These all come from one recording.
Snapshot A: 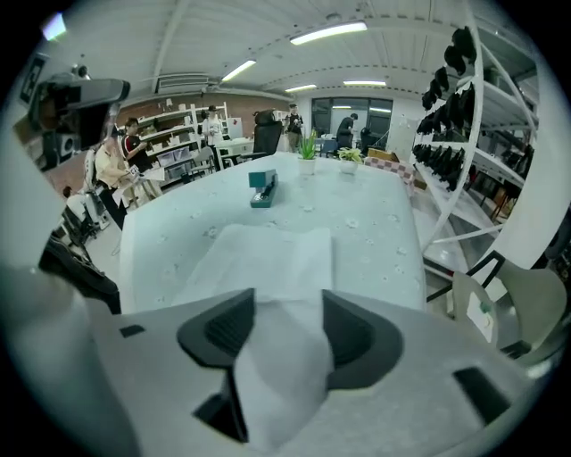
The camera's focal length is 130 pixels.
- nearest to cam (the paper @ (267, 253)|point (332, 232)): The paper @ (267, 253).
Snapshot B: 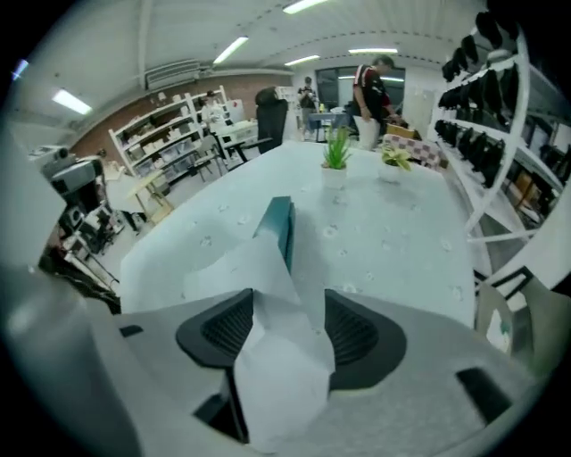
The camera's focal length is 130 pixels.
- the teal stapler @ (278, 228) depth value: 14.3 centimeters.
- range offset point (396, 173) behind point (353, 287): 10.1 centimeters.
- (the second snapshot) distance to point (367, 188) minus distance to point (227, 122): -291.8 centimeters.
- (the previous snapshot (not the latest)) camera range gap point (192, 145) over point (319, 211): 276.1 centimeters.
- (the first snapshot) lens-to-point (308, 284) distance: 12.3 centimeters.
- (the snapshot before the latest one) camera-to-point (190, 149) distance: 300.4 centimeters.
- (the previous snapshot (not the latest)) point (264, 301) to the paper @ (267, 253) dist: 5.7 centimeters.
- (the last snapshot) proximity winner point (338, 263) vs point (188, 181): Point (338, 263).
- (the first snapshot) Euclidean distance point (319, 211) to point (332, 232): 5.7 centimeters.
